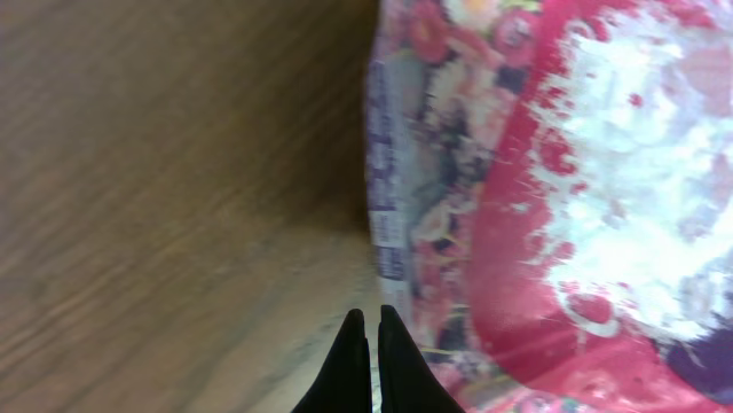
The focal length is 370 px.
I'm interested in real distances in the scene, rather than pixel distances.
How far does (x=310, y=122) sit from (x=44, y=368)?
16.1cm

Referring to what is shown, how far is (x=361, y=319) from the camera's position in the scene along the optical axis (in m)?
0.086

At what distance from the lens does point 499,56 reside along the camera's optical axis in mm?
83

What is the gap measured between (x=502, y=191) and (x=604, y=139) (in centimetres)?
2.5

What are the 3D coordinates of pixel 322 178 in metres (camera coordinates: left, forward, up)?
(0.016, 0.151, 0.011)

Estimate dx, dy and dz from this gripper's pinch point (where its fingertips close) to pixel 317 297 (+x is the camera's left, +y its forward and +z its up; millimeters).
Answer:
(18, 57, -3)

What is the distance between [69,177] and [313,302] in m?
0.119

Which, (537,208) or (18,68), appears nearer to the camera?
(537,208)

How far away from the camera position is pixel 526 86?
8.2 centimetres

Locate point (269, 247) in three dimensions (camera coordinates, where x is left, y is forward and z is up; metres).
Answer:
(0.039, 0.153, -0.017)

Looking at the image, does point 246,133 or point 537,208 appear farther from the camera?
point 246,133

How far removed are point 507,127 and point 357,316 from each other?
0.181ft

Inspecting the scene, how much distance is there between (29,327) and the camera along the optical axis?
0.163m

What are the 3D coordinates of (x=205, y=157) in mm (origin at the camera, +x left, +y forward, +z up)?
(66, 155, 20)

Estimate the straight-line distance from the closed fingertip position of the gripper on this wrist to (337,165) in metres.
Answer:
0.076

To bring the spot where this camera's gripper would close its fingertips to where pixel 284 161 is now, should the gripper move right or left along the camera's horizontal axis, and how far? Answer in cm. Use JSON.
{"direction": "left", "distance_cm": 3.2}

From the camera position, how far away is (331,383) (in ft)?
0.198

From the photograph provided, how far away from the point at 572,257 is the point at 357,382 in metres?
0.055

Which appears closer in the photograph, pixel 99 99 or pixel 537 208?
pixel 537 208

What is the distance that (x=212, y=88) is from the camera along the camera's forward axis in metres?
0.154

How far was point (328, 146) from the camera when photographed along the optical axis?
15.0cm

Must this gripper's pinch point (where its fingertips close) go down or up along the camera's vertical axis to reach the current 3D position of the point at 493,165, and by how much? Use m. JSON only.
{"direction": "up", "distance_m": 0.044}

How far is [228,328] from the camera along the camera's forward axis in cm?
15.6

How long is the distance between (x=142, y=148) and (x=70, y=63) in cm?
4.9

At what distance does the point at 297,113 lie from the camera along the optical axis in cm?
15.1
